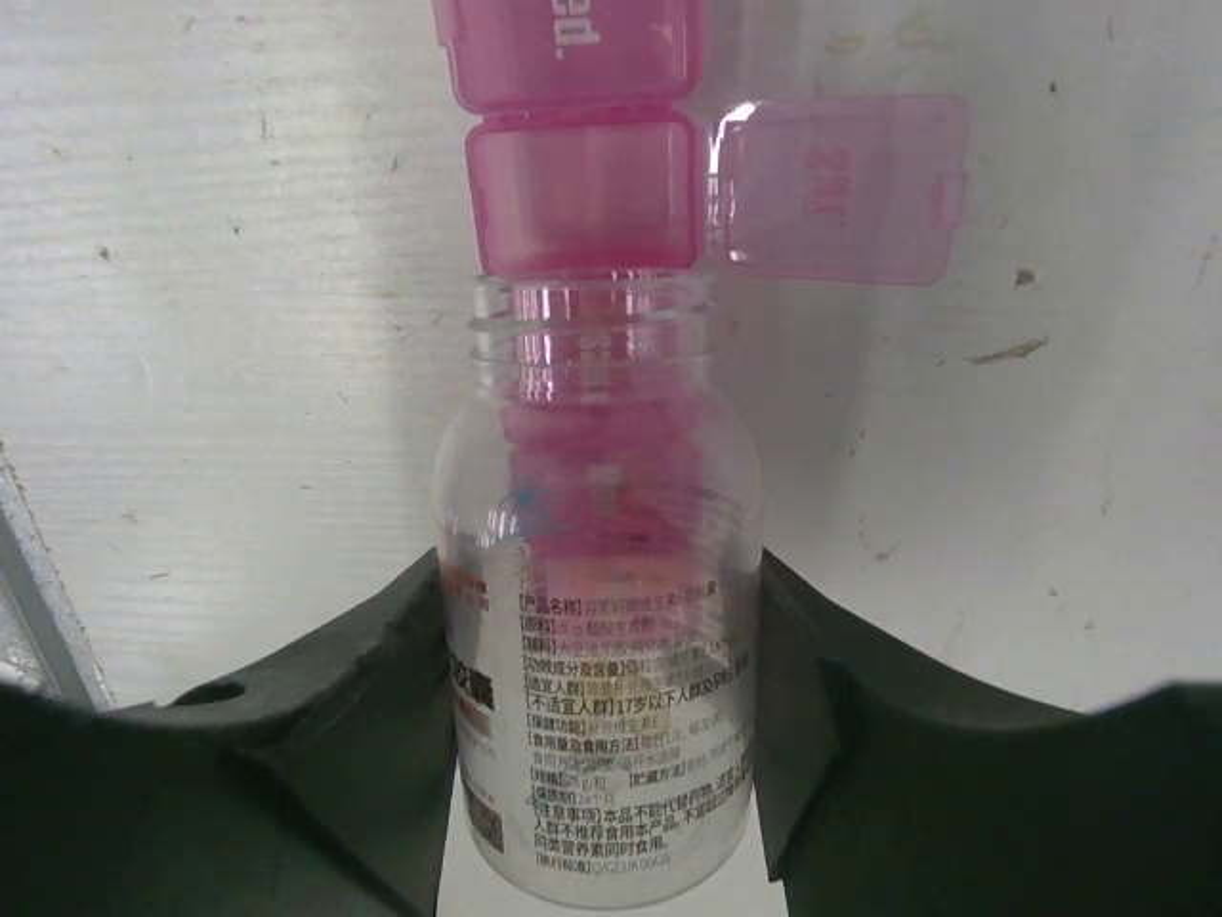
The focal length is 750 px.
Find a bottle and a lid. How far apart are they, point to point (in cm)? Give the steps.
Bottle: pixel (600, 491), depth ≈ 9.6 cm
Lid: pixel (527, 56), depth ≈ 11.0 cm
Difference across the image ≈ 6.5 cm
Depth difference = 11.0 - 9.6 = 1.4 cm
Distance = √(difference across the image² + depth difference²) = √(6.5² + 1.4²) = 6.6 cm
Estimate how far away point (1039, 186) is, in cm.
14.4
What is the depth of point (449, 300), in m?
0.16
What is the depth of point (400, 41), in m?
0.13
